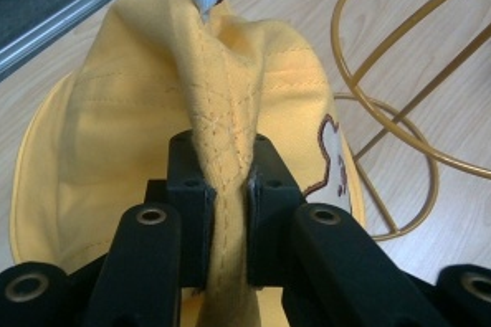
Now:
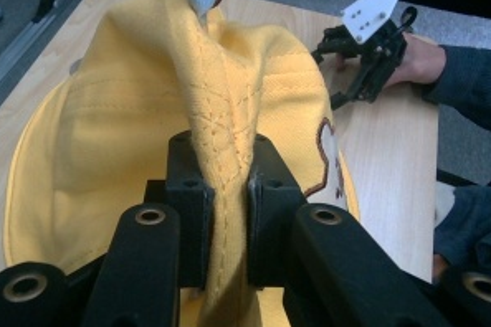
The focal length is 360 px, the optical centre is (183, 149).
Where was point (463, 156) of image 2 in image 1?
out of view
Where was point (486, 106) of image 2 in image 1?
out of view
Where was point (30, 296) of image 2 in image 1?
on the gripper
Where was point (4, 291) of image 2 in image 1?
on the gripper
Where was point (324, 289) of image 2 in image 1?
on the gripper
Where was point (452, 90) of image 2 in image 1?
out of view
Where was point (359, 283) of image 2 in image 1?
on the gripper
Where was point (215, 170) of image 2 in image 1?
moved
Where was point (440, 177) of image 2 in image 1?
out of view
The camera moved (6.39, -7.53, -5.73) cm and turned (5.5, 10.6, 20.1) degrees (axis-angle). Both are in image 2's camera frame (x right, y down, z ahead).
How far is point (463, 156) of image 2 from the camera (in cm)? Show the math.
Same point in image 1: out of view, so can't triangulate
Depth ≈ 116.0 cm
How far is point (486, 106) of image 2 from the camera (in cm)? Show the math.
Same point in image 1: out of view, so can't triangulate
Depth ≈ 47.1 cm
